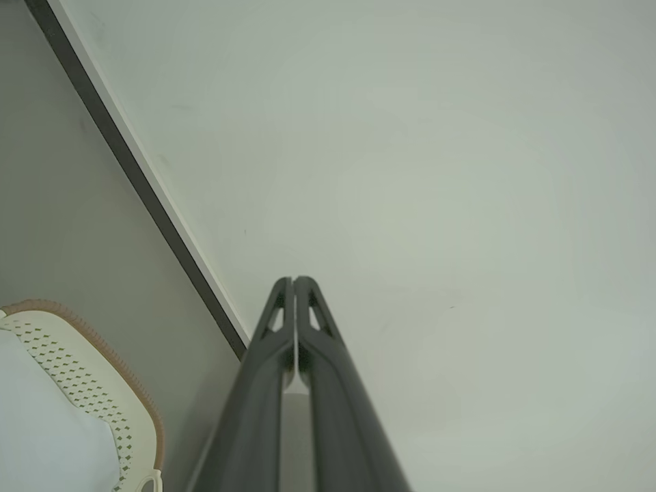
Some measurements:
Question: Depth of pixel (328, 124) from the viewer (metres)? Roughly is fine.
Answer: Roughly 0.64 metres

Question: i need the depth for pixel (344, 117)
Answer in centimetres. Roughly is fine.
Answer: Roughly 63 centimetres

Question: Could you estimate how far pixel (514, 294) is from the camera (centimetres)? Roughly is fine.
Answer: Roughly 80 centimetres

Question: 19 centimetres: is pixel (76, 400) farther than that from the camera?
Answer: Yep

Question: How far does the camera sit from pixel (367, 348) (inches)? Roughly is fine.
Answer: Roughly 35 inches

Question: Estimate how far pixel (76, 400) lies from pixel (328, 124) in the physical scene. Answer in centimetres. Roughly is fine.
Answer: Roughly 61 centimetres

